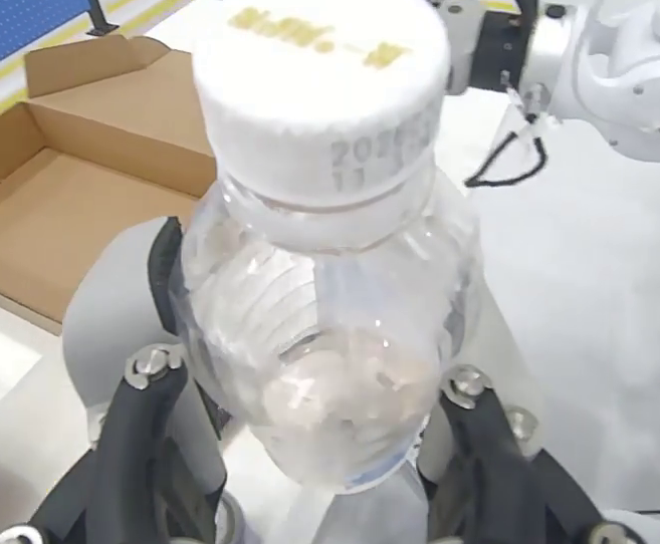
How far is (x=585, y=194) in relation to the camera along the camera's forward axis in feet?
5.15

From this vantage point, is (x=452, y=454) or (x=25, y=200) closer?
(x=452, y=454)

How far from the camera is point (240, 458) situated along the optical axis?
361mm

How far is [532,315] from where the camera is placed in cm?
128.6

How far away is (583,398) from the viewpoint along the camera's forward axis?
3.697 ft

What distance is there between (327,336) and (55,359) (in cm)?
28.9

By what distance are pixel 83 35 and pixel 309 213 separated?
317.5 cm

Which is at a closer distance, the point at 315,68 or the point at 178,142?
the point at 315,68

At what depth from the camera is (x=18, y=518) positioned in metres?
0.33

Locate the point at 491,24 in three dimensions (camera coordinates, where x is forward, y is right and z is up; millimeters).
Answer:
(342, 117, 180)

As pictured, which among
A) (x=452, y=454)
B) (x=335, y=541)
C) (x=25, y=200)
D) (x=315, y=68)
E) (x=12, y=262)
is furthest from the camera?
(x=25, y=200)

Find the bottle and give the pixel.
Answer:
(316, 256)

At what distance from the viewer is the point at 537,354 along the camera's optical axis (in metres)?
1.21

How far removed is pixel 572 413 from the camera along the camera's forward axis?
3.641 ft

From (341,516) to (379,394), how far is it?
0.29m

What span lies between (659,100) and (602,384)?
1037 mm

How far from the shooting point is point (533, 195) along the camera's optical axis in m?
1.58

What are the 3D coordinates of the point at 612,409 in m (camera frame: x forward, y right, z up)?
(1.107, 0.663, -0.322)
